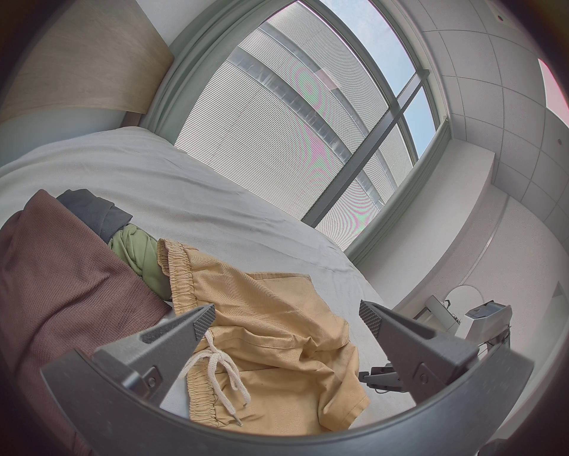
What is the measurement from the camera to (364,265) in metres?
1.976

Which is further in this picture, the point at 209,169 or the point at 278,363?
the point at 209,169

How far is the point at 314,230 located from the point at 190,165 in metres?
1.161

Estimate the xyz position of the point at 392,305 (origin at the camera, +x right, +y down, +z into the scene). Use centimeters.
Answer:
(133.9, 95.1, 153.3)

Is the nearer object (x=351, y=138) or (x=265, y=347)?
(x=265, y=347)

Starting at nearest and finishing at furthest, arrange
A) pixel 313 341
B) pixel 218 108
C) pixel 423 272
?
1. pixel 313 341
2. pixel 218 108
3. pixel 423 272

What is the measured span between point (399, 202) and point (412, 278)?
96.0cm

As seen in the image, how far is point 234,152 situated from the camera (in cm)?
104.7

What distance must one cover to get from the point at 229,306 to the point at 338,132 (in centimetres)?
155.1

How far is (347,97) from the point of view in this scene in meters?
1.067

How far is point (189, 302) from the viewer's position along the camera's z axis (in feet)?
0.493

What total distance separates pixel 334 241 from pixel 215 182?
4.911ft

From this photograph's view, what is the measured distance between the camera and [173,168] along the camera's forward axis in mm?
523

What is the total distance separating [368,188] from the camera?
157.0 centimetres

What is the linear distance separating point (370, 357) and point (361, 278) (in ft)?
2.729

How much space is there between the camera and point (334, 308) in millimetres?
477

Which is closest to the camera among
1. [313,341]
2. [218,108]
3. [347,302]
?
[313,341]

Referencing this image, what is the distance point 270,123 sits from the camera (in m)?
1.027

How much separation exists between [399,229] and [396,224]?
7.8 cm

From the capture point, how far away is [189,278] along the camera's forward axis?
17.1 centimetres

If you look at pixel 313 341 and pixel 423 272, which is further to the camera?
pixel 423 272

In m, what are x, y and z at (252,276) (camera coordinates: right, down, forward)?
(-0.077, 0.116, 0.358)

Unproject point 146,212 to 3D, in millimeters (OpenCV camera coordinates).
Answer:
(-305, -35, 268)
